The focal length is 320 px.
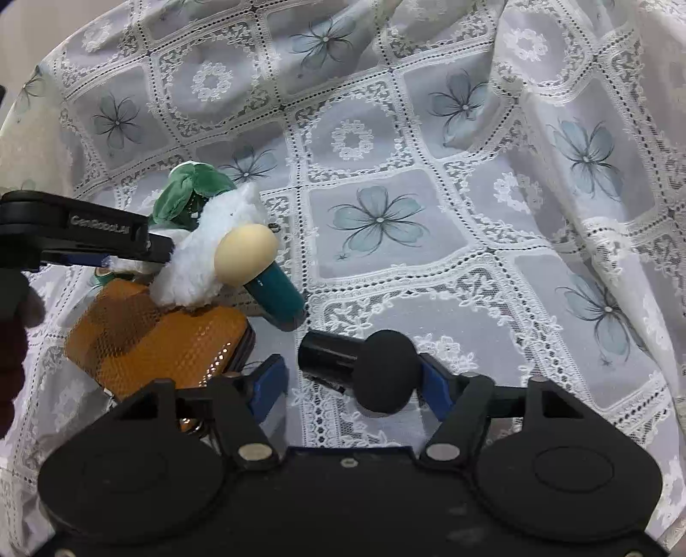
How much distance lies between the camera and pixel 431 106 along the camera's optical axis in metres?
0.283

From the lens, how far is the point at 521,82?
0.195 metres

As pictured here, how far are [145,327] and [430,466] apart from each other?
0.179m

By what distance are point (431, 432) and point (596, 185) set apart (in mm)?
204

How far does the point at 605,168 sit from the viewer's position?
17.5 cm

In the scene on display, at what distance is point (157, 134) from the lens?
276 millimetres

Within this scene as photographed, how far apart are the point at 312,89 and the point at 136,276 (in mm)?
246

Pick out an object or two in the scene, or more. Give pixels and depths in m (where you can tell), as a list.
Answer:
- lace floral cloth (429, 172)
- orange pouch (154, 339): 0.157 m

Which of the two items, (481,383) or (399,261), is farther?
(399,261)

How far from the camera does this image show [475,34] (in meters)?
0.232

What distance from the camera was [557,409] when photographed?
0.070 meters

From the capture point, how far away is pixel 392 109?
29.1 cm

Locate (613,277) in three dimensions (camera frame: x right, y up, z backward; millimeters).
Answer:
(160, 3, -148)

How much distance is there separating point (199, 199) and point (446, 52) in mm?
273

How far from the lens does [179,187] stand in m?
0.218

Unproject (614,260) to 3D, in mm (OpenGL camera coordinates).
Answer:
(162, 13, -148)

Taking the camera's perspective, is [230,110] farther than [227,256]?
Yes
